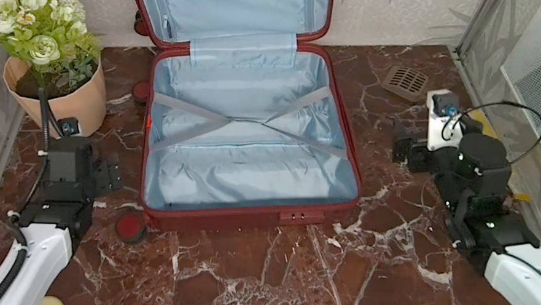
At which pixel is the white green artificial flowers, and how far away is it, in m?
(69, 49), 0.980 m
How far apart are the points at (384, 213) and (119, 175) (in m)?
0.544
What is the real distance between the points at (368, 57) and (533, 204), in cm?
50.2
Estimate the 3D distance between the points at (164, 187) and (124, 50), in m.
0.451
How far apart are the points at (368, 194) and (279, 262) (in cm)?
25.1
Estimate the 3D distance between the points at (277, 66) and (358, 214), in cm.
38.9
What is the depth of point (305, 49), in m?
1.073
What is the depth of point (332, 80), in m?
1.012
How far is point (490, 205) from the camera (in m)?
0.612
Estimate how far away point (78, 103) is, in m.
0.912
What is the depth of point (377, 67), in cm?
119.9
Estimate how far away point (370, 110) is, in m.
1.104
